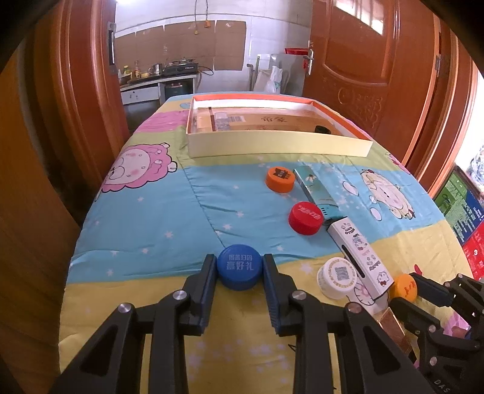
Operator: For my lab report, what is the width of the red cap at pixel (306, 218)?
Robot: Roughly 29 millimeters
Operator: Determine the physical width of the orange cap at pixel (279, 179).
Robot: Roughly 28 millimeters
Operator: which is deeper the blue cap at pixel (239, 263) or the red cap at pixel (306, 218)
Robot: The red cap
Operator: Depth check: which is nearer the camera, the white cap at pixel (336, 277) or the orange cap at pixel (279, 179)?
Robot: The white cap
